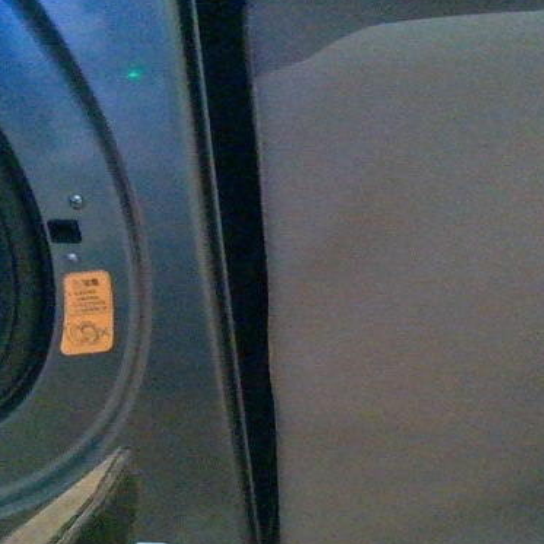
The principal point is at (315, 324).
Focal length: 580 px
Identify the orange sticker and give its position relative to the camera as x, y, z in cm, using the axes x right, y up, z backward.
(-14.0, -0.1, -35.4)
